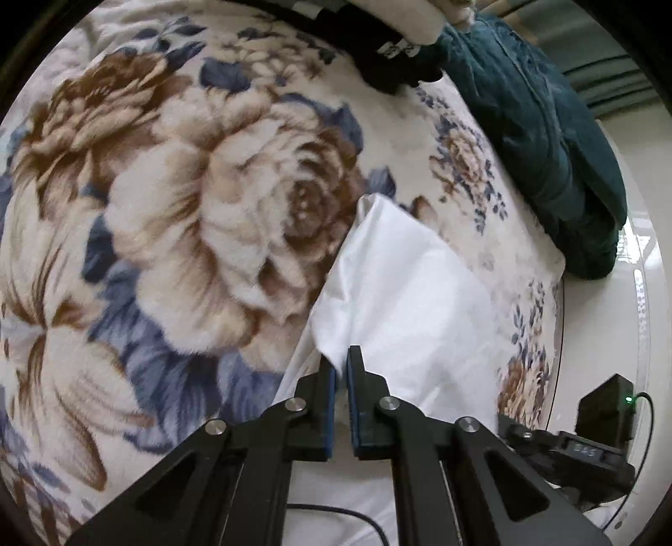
i need the depth for the floral blanket near (189, 202)
(1) 12.7 centimeters (2) 8.2 centimeters (3) 19.8 centimeters (4) 5.3 centimeters
(1)
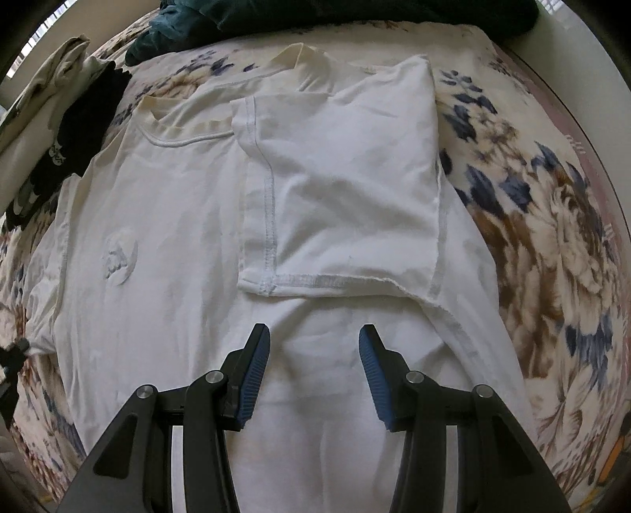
i need the depth for point (456, 111)
(1) 36.8 centimeters (2) 19.6 centimeters
(2)
